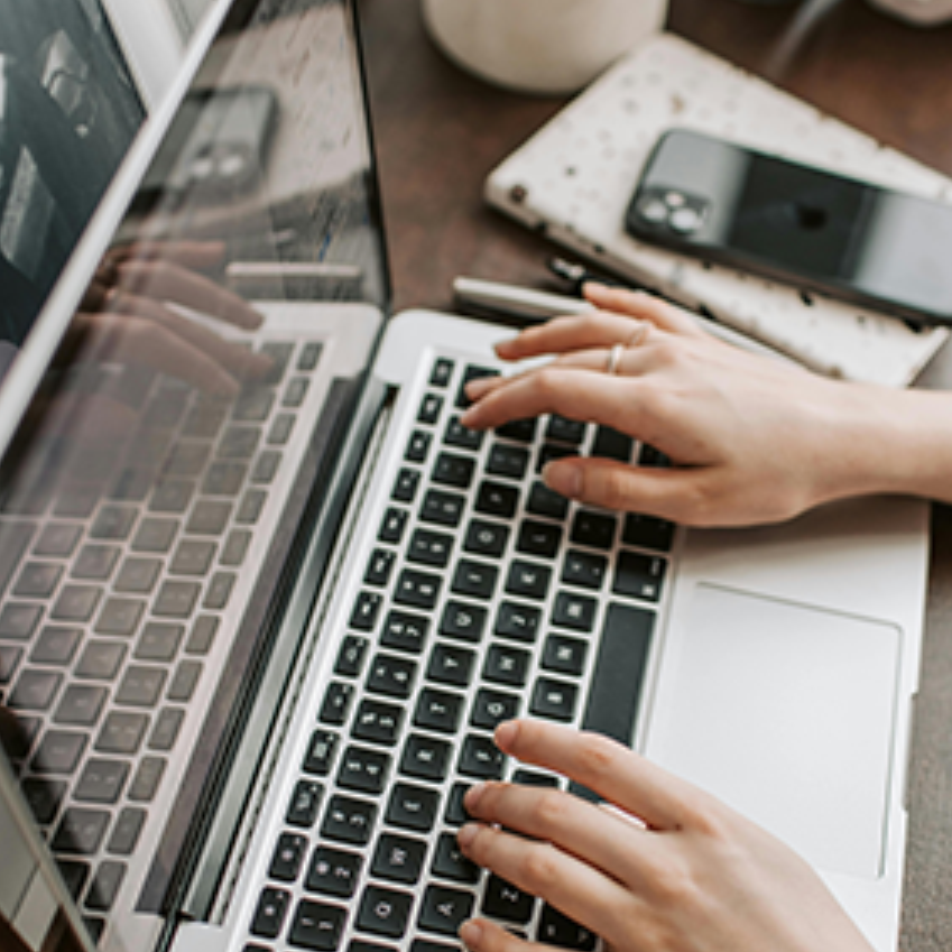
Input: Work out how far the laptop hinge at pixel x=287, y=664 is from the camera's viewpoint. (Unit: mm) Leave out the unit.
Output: 555
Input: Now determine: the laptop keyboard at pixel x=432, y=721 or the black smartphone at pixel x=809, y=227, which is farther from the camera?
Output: black smartphone
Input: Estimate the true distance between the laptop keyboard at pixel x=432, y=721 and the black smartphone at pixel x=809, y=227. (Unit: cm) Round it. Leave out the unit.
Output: 29
